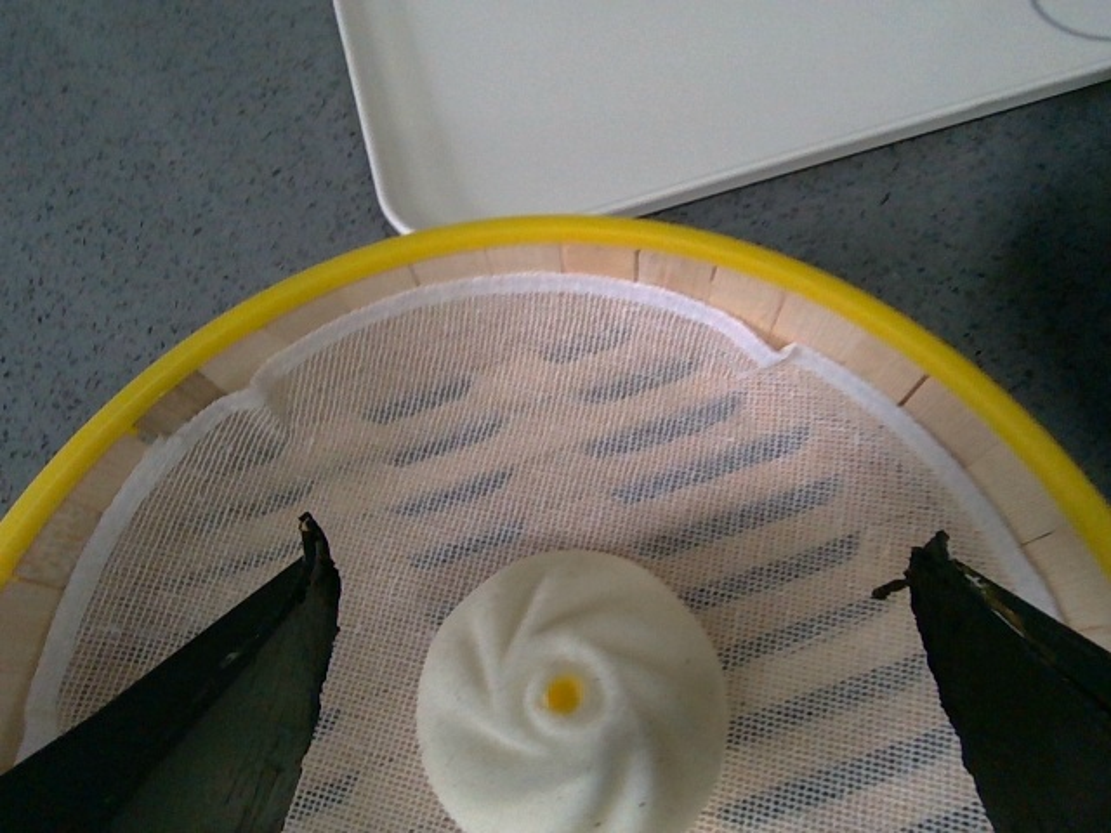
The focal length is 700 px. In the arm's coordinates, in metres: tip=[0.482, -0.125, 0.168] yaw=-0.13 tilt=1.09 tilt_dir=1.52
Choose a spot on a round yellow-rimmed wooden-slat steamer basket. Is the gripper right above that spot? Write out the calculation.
Round yellow-rimmed wooden-slat steamer basket: pixel (785, 299)
Spot straight below the gripper: (621, 615)
Offset right in the picture ~ 0.036 m
Offset up in the picture ~ 0.062 m
Picture right, in the arm's axes = (cos(yaw), sin(yaw)) = (cos(-0.13), sin(-0.13)) = (0.992, -0.130)
Picture up, in the arm's axes = (-sin(yaw), cos(yaw)) = (0.130, 0.992)
Move = offset right * picture right + offset up * picture up = 0.036 * (0.992, -0.130) + 0.062 * (0.130, 0.992) = (0.044, 0.057) m
New position = tip + move = (0.482, -0.125) + (0.044, 0.057) = (0.526, -0.068) m
Distance to move = sqrt(0.044**2 + 0.057**2) = 0.072 m
Lined up (within 0.02 m)? 0.072 >= 0.02, so no
